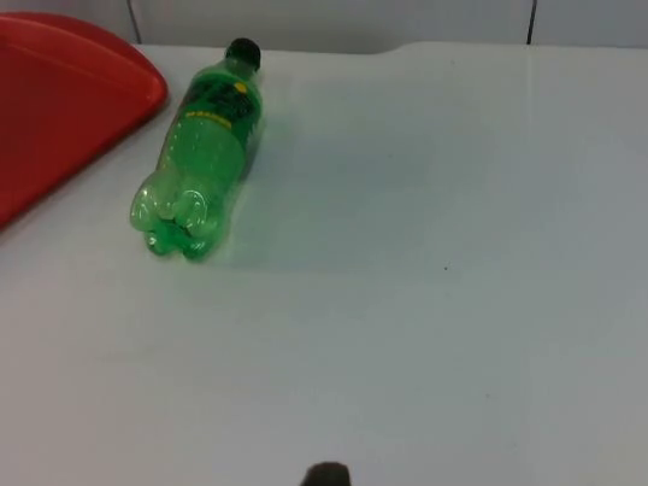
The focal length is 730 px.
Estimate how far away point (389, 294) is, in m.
0.511
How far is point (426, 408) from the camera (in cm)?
45.0
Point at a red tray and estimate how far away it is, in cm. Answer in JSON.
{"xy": [78, 89], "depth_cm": 66.9}
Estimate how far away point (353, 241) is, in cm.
54.6
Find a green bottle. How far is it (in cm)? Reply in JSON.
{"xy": [181, 208], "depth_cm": 50.5}
